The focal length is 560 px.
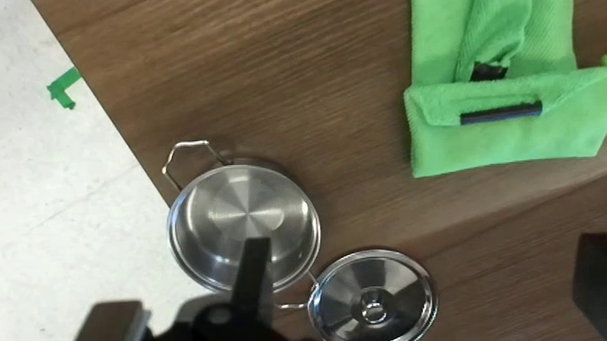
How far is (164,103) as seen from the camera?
0.36 meters

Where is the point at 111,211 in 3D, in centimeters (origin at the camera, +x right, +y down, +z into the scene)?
(-38.8, 8.5, 115.7)

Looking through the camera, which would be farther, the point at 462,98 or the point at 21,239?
the point at 21,239

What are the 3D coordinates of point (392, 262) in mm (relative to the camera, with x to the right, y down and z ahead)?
(65, 67, 404)

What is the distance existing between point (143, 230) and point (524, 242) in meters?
0.92

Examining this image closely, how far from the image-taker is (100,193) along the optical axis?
1142mm

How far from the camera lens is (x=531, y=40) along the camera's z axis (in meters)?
0.31

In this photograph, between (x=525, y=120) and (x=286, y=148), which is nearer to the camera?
(x=525, y=120)

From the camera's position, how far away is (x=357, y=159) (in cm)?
37.3

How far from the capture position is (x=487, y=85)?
0.31m

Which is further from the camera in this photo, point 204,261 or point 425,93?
point 204,261

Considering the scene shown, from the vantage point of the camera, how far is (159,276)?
121.8 cm

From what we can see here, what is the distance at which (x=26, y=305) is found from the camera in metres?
1.25

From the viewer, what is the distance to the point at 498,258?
40.4cm

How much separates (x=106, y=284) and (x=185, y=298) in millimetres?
169

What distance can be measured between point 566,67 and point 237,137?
203 millimetres

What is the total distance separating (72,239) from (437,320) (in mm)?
954

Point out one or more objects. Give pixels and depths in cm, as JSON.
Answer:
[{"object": "lid", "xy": [373, 302], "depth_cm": 41.8}, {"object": "green cloth", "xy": [495, 29], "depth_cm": 30.4}]
